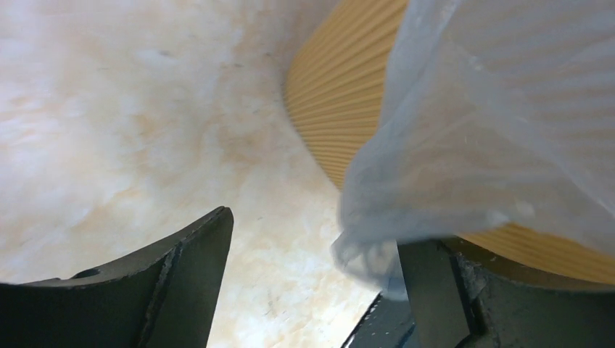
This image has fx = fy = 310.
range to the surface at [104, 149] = 22.8 cm
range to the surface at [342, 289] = 31.7 cm
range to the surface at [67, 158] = 22.0 cm
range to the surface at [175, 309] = 9.0 cm
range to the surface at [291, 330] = 29.7 cm
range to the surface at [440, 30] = 9.9 cm
